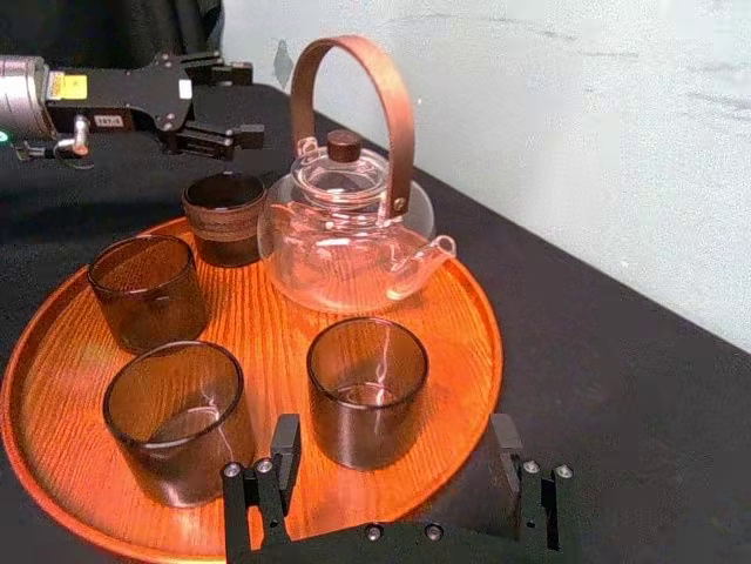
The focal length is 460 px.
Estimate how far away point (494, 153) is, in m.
0.492
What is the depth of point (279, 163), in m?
0.581
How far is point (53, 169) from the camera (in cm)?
54.2
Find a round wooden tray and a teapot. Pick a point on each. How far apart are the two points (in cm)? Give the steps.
Round wooden tray: pixel (66, 458), depth ≈ 25.5 cm
Teapot: pixel (347, 246), depth ≈ 32.2 cm
Difference in the image plane ≈ 19.7 cm
Depth difference = 32.2 - 25.5 = 6.7 cm
Total distance = √(difference in the image plane² + depth difference²) = √(19.7² + 6.7²) = 20.8 cm
